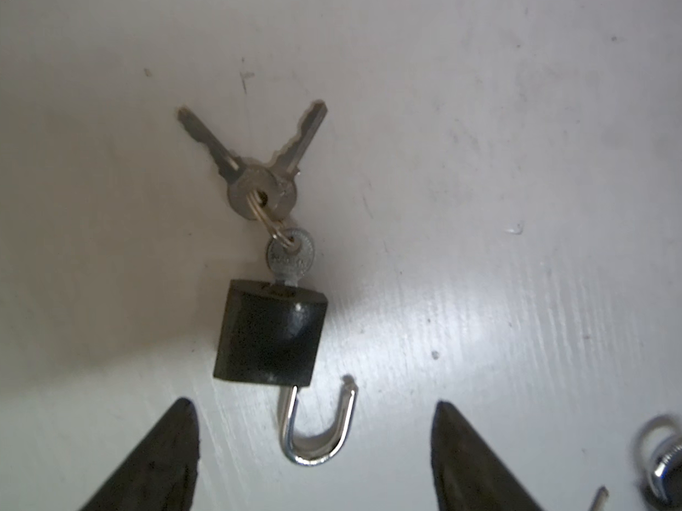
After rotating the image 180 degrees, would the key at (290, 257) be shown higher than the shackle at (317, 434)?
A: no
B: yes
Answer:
A
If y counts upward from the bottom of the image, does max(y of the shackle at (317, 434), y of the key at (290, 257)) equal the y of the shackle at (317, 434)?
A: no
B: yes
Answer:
A
